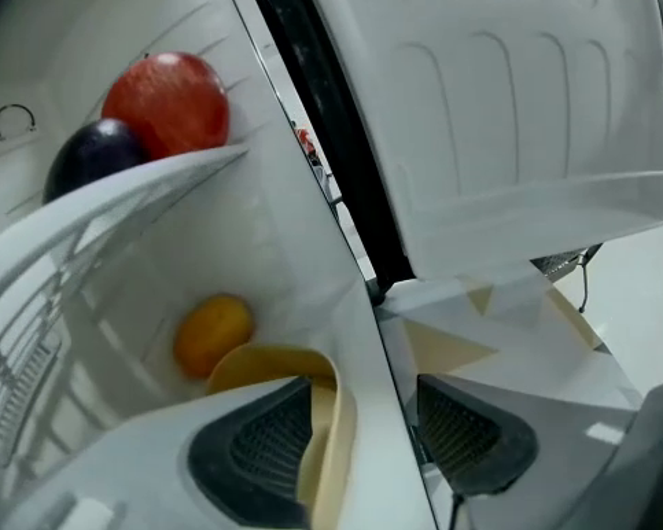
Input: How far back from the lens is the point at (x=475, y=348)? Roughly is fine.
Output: 17 cm
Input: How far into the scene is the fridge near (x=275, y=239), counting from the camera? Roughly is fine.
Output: 20 cm
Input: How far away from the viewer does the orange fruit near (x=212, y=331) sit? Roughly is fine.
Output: 20 cm
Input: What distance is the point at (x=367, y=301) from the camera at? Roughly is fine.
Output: 21 cm
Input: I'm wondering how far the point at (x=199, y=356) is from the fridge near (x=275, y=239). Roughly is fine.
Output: 14 cm
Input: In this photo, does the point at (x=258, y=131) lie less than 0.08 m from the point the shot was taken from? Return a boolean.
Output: false
